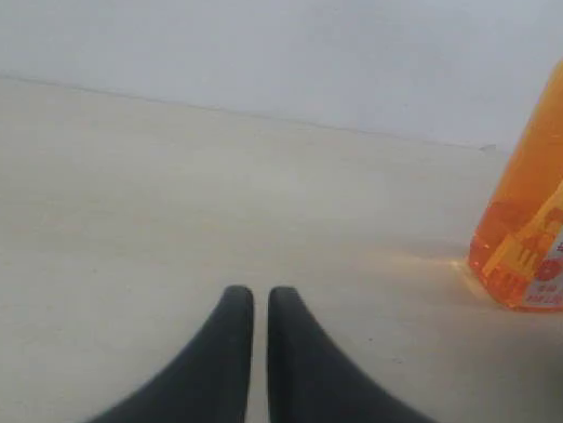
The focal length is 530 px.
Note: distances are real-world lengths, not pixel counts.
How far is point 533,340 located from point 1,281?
0.39 m

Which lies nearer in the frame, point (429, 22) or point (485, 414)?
point (485, 414)

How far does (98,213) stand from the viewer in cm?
45.7

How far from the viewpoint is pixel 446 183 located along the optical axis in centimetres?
61.7

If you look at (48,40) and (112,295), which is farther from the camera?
(48,40)

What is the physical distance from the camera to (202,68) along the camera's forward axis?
2.119 feet

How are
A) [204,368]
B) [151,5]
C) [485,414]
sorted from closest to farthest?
[204,368]
[485,414]
[151,5]

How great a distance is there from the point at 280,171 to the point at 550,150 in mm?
267

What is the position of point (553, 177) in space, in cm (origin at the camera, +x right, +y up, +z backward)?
(20.0, 2.5, -39.9)

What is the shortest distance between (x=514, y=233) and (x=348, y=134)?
300mm

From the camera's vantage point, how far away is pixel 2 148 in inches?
20.54

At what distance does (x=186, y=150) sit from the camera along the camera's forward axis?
580 millimetres

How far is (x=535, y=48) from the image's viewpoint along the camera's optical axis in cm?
64.6

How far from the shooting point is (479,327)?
0.42 meters

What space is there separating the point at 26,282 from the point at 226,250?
0.15 meters

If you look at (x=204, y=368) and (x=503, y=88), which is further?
(x=503, y=88)

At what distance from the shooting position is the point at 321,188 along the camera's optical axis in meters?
0.56

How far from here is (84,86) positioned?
0.66 metres

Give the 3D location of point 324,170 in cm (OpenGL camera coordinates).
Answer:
(4.8, 4.6, -59.4)

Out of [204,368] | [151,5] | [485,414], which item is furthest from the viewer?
[151,5]

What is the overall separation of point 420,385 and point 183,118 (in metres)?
0.43

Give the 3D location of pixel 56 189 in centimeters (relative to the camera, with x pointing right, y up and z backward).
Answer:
(-20.3, 2.0, -47.8)

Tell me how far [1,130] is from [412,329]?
0.45 m
